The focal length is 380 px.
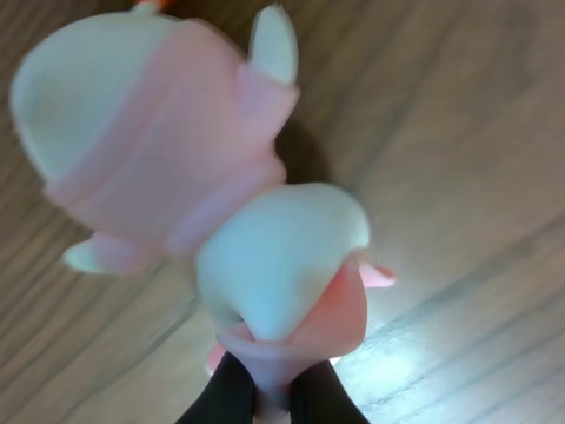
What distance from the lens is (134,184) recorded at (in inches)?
3.07

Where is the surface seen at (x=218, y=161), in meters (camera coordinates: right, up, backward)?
(-0.014, 0.011, -0.080)

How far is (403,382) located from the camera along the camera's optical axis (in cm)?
13.5

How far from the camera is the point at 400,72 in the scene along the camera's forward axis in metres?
0.113

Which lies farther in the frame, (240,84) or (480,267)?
(480,267)

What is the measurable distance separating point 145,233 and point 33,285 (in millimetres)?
69

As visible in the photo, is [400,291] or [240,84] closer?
[240,84]

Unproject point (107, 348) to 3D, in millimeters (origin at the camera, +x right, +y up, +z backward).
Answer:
(-61, -47, -130)

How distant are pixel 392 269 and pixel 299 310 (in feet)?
0.193

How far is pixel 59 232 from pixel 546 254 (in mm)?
159

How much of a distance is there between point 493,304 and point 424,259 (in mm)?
29

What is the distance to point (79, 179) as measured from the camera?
0.077m

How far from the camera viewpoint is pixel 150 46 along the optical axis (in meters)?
0.073

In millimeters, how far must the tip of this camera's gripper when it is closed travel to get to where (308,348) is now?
22

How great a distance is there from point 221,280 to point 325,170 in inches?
2.09

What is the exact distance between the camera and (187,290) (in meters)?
0.126

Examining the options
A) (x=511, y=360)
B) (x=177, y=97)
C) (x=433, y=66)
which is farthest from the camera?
(x=511, y=360)

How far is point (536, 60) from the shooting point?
113mm

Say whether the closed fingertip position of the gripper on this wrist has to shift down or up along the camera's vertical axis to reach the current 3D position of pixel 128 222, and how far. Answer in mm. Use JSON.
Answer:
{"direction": "up", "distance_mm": 32}

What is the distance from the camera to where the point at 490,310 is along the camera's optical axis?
130 mm

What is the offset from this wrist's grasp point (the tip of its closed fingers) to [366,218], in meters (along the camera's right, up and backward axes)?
(0.030, 0.032, -0.027)

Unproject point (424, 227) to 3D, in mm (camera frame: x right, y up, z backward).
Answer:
(45, -5, -123)

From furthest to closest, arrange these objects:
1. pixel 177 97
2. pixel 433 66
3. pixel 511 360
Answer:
pixel 511 360
pixel 433 66
pixel 177 97

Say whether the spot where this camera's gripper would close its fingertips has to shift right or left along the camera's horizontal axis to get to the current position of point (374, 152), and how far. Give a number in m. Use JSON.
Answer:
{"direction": "right", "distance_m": 0.031}

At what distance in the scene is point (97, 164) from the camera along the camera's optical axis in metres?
0.076

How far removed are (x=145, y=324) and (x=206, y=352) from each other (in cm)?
2.3

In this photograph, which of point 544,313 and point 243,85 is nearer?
point 243,85
